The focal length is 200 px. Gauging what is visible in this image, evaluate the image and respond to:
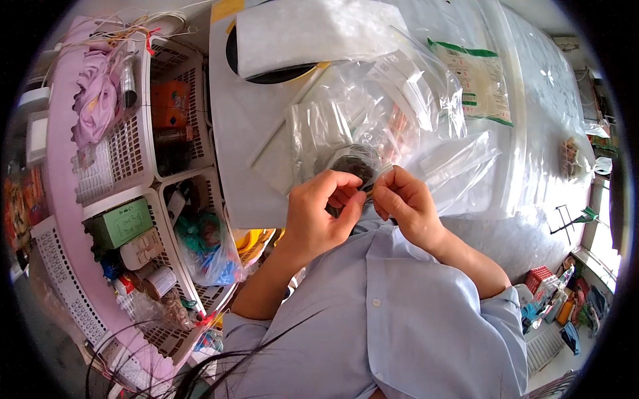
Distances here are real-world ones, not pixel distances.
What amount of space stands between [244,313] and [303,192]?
235 mm

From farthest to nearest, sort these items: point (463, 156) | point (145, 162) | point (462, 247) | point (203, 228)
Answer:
point (203, 228) > point (145, 162) > point (463, 156) > point (462, 247)

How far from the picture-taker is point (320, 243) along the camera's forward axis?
230 mm

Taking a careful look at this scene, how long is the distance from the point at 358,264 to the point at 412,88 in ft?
0.829

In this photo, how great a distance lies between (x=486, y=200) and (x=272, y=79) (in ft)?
1.829

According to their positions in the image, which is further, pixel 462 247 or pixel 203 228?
pixel 203 228

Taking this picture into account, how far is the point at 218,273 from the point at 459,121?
0.934 m

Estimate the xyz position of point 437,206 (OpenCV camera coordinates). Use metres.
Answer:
(0.265, 0.007, 0.386)

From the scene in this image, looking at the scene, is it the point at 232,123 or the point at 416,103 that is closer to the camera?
the point at 416,103

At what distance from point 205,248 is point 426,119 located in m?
0.899

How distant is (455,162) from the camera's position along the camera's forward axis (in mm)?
359

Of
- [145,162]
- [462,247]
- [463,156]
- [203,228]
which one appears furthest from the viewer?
[203,228]

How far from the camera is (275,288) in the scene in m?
0.263

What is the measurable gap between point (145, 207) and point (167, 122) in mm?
373

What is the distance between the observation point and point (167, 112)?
1.963ft

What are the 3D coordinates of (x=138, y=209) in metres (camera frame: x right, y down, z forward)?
(-0.544, 0.019, 0.448)

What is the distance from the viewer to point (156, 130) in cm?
58.3

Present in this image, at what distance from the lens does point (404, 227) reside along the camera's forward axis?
0.709 ft

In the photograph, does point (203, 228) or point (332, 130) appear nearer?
point (332, 130)

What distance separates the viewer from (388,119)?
1.157 feet

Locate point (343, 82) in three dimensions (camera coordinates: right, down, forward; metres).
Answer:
(0.048, -0.213, 0.309)

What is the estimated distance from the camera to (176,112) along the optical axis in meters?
0.641

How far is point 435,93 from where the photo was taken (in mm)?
229
